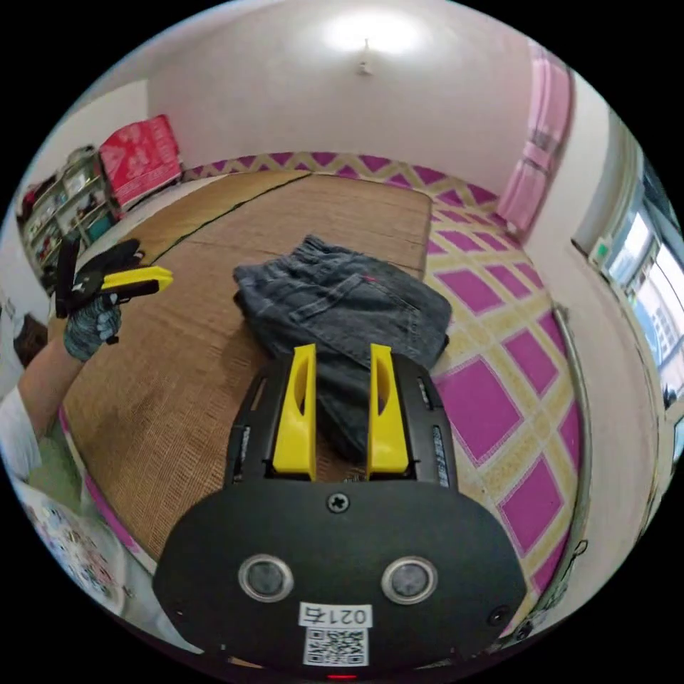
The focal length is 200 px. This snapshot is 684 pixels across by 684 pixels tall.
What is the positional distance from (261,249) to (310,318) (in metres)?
0.388

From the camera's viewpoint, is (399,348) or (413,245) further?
(413,245)

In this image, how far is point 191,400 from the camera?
0.964ft

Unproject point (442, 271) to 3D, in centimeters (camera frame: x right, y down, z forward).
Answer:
(31.7, -23.8, 55.9)

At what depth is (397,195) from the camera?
38.77 inches

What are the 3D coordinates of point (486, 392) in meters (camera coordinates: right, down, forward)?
(0.296, 0.092, 0.344)

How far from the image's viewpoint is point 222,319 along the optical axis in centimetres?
39.2

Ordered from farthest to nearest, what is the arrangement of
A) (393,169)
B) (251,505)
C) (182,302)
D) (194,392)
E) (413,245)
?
(393,169) → (413,245) → (182,302) → (194,392) → (251,505)

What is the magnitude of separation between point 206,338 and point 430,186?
5.497 feet

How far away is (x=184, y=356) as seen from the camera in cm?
33.7

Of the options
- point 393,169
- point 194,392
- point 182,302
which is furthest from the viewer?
point 393,169

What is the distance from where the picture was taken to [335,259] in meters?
0.459

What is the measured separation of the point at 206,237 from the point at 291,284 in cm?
56.6

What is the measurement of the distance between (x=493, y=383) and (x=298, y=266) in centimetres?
50.3

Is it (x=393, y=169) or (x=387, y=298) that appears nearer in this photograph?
(x=387, y=298)

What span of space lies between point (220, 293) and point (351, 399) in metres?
0.410

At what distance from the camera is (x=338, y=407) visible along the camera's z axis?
0.891 feet

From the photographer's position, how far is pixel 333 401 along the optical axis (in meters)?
0.275

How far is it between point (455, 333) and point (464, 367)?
0.089m

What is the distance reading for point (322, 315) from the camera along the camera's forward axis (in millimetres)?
348

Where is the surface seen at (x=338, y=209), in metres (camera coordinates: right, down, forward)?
(-0.014, -0.608, 0.766)

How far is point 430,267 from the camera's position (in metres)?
0.562

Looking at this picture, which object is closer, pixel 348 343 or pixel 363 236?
pixel 348 343
